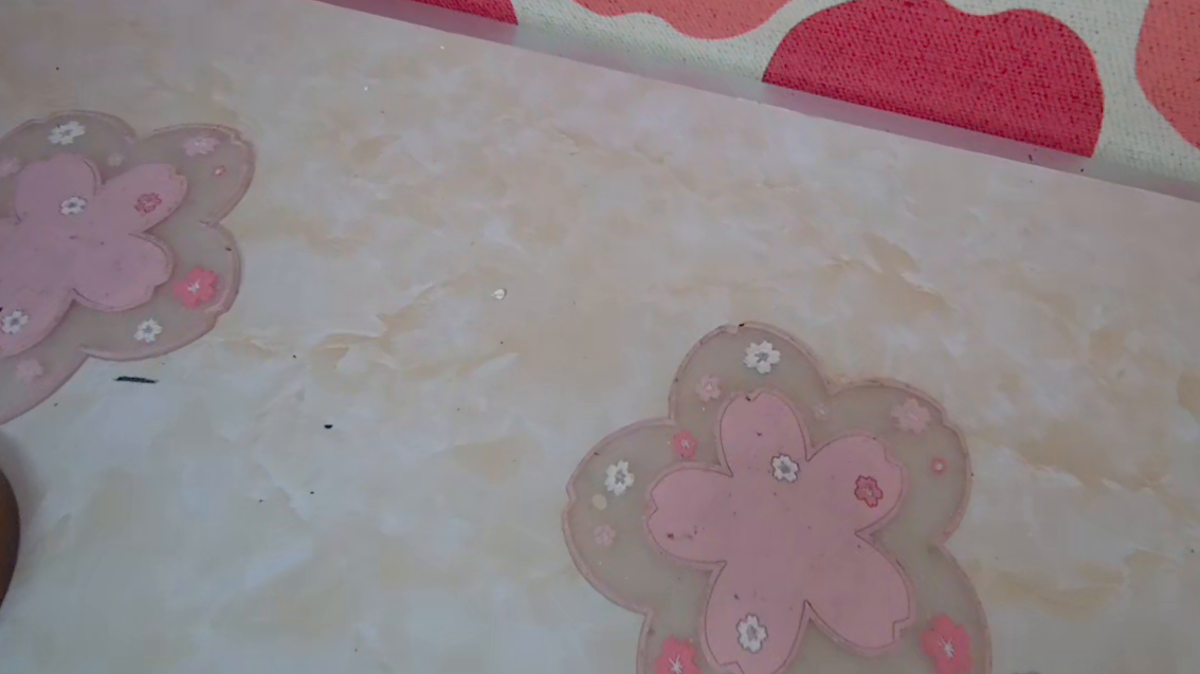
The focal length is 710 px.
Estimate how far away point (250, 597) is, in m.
0.239
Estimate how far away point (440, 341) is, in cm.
29.5
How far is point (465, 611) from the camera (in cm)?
24.0
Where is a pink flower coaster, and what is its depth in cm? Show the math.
Location: (765, 513)
Endpoints: (608, 595), (968, 495)
Size in pixels = √((968 − 608)² + (595 − 495)²) = 374 px
True size ≈ 14.0 cm
Depth = focal length × true size ÷ size in pixels = 710 × 14.0 ÷ 374 = 26.6 cm
